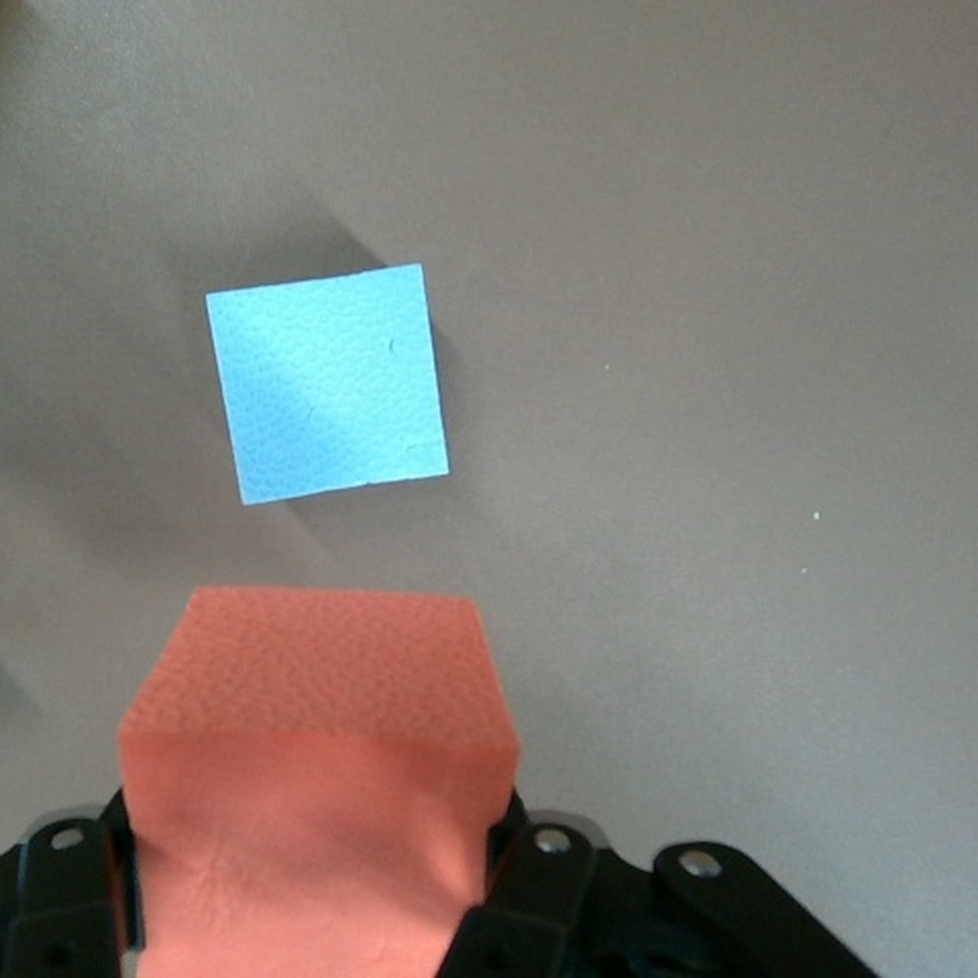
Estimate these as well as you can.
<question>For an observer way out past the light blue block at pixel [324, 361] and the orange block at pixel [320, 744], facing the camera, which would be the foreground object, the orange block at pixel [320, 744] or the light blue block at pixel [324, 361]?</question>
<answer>the light blue block</answer>
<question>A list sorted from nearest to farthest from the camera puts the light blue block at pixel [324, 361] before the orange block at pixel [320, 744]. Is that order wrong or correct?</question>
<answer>wrong</answer>
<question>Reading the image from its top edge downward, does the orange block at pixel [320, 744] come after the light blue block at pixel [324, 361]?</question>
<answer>yes</answer>
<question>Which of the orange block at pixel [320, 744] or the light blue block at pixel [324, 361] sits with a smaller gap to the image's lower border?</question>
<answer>the orange block</answer>
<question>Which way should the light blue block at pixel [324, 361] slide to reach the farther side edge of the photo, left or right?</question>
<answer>right</answer>
